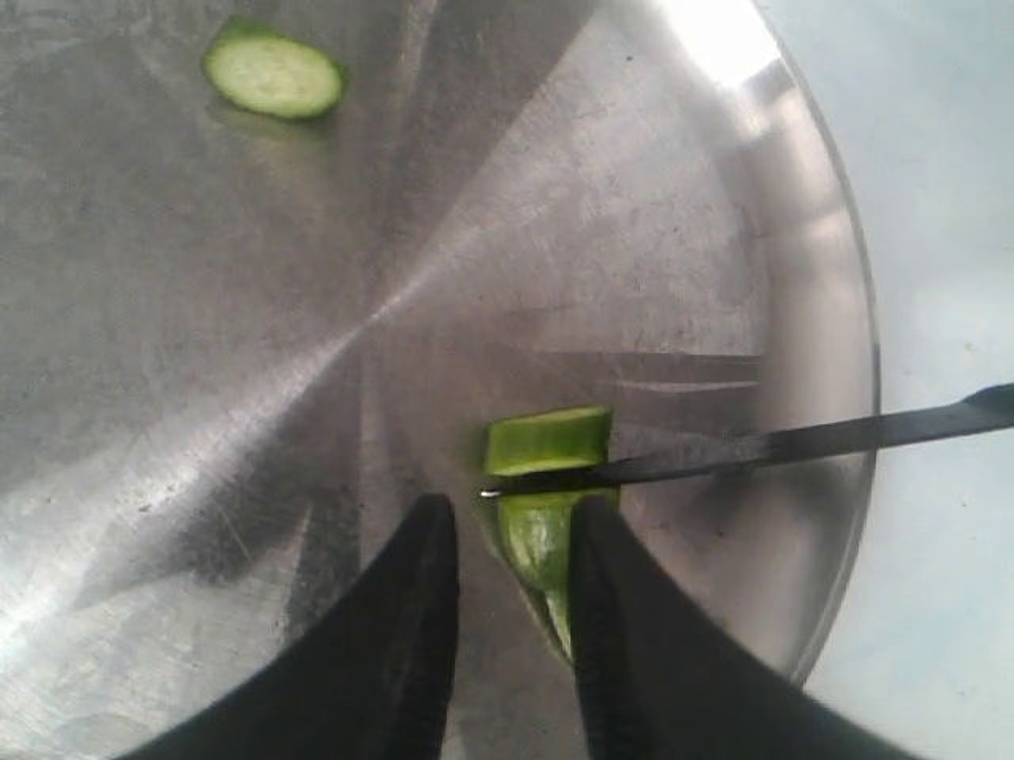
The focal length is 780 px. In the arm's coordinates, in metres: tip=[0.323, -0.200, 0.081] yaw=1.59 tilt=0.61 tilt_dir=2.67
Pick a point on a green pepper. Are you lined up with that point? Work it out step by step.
Green pepper: pixel (547, 505)
Spot straight below the gripper: (439, 531)
Offset right in the picture ≈ 0.017 m
Offset up in the picture ≈ 0.006 m
Picture right, in the arm's axes = (cos(yaw), sin(yaw)) = (cos(1.59), sin(1.59)) = (-0.019, 1.000)
Picture up, in the arm's axes = (-sin(yaw), cos(yaw)) = (-1.000, -0.019)
Move = offset right × picture right + offset up × picture up = 0.017 × (-0.019, 1.000) + 0.006 × (-1.000, -0.019) = (-0.006, 0.017) m
New position = tip + move = (0.323, -0.200) + (-0.006, 0.017) = (0.317, -0.183) m
Distance to move = √((-0.006)² + 0.017²) = 0.018 m
Lined up (within 0.02 m)? 0.018 < 0.02, so yes
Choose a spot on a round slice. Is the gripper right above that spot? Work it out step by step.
Round slice: pixel (271, 72)
Spot straight below the gripper: (439, 531)
Offset right in the picture ≈ -0.039 m
Offset up in the picture ≈ 0.092 m
Picture right, in the arm's axes = (cos(yaw), sin(yaw)) = (cos(1.59), sin(1.59)) = (-0.019, 1.000)
Picture up, in the arm's axes = (-sin(yaw), cos(yaw)) = (-1.000, -0.019)
Move = offset right × picture right + offset up × picture up = -0.039 × (-0.019, 1.000) + 0.092 × (-1.000, -0.019) = (-0.091, -0.041) m
New position = tip + move = (0.323, -0.200) + (-0.091, -0.041) = (0.232, -0.241) m
Distance to move = √((-0.091)² + (-0.041)²) = 0.100 m
Lined up (within 0.02 m)? 0.100 ≥ 0.02, so no
